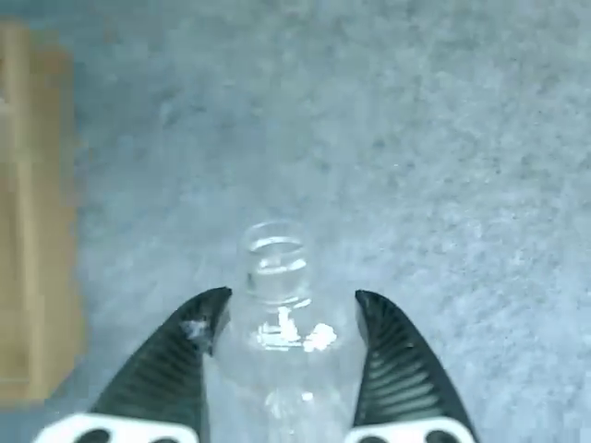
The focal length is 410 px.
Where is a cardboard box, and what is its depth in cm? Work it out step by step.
Pixel: (42, 325)
Endpoints: (42, 42), (42, 400)
Size in pixels = 400 - 42 = 358 px
Physical size ≈ 14.3 cm
Distance from the camera = focal length * physical size / size in pixels = 410 * 14.3 / 358 = 16.4 cm
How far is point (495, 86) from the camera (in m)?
0.202
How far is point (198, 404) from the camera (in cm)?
8.5
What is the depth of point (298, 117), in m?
0.199
